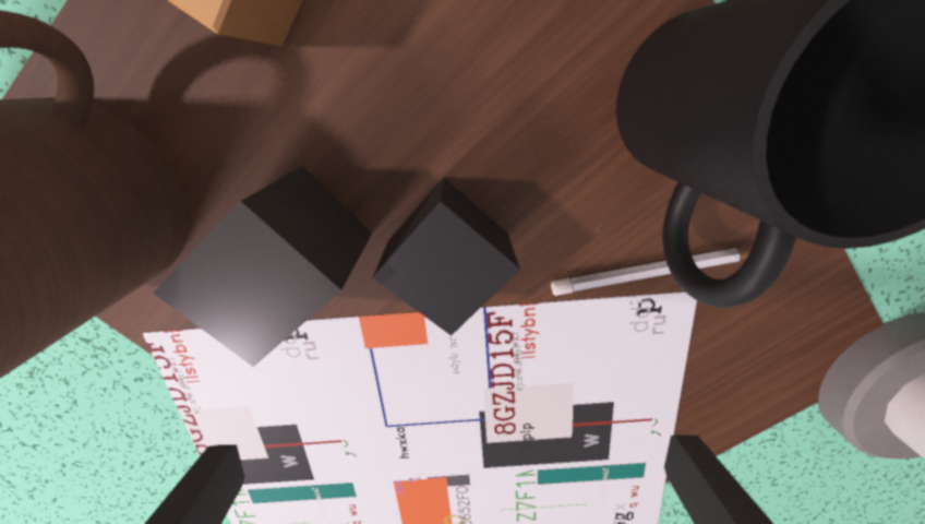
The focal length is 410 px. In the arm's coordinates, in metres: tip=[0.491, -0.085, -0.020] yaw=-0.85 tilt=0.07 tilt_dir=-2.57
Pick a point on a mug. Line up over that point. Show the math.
Mug: pixel (74, 203)
Going straight down, the gripper lands at: (456, 306)
Offset right in the image ≈ -0.129 m
Offset up in the image ≈ 0.048 m
Image right, in the arm's axes = (cos(yaw), sin(yaw)) = (cos(-0.85), sin(-0.85)) = (0.660, -0.751)
Image up, in the arm's axes = (-sin(yaw), cos(yaw)) = (0.751, 0.660)
Move = offset right × image right + offset up × image up = -0.129 × (0.660, -0.751) + 0.048 × (0.751, 0.660) = (-0.049, 0.129) m
Goal = tip + move = (0.491, -0.085) + (-0.049, 0.129) = (0.442, 0.044) m
Length of the move = √((-0.049)² + 0.129²) = 0.138 m
Already lined up (within 0.02 m)? 0.138 ≥ 0.02, so no
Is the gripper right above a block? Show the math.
Block: pixel (267, 265)
Going straight down, the gripper lands at: (456, 306)
Offset right in the image ≈ -0.066 m
Offset up in the image ≈ 0.027 m
Image right, in the arm's axes = (cos(yaw), sin(yaw)) = (cos(-0.85), sin(-0.85)) = (0.660, -0.751)
Image up, in the arm's axes = (-sin(yaw), cos(yaw)) = (0.751, 0.660)
Move = offset right × image right + offset up × image up = -0.066 × (0.660, -0.751) + 0.027 × (0.751, 0.660) = (-0.023, 0.067) m
Goal = tip + move = (0.491, -0.085) + (-0.023, 0.067) = (0.468, -0.018) m
Length of the move = √((-0.023)² + 0.067²) = 0.071 m
Lined up (within 0.02 m)? 0.071 ≥ 0.02, so no
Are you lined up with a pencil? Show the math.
Pencil: pixel (643, 272)
Going straight down, the gripper lands at: (456, 306)
Offset right in the image ≈ 0.092 m
Offset up in the image ≈ -0.002 m
Image right, in the arm's axes = (cos(yaw), sin(yaw)) = (cos(-0.85), sin(-0.85)) = (0.660, -0.751)
Image up, in the arm's axes = (-sin(yaw), cos(yaw)) = (0.751, 0.660)
Move = offset right × image right + offset up × image up = 0.092 × (0.660, -0.751) + (-0.002) × (0.751, 0.660) = (0.059, -0.070) m
Goal = tip + move = (0.491, -0.085) + (0.059, -0.070) = (0.550, -0.155) m
Length of the move = √(0.059² + (-0.070)²) = 0.092 m
Lined up (within 0.02 m)? 0.092 ≥ 0.02, so no
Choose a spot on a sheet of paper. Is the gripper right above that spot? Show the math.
Sheet of paper: pixel (446, 414)
Going straight down, the gripper lands at: (456, 306)
Offset right in the image ≈ -0.008 m
Offset up in the image ≈ -0.098 m
Image right, in the arm's axes = (cos(yaw), sin(yaw)) = (cos(-0.85), sin(-0.85)) = (0.660, -0.751)
Image up, in the arm's axes = (-sin(yaw), cos(yaw)) = (0.751, 0.660)
Move = offset right × image right + offset up × image up = -0.008 × (0.660, -0.751) + (-0.098) × (0.751, 0.660) = (-0.079, -0.059) m
Goal = tip + move = (0.491, -0.085) + (-0.079, -0.059) = (0.412, -0.144) m
Length of the move = √((-0.079)² + (-0.059)²) = 0.099 m
Lined up (within 0.02 m)? 0.099 ≥ 0.02, so no
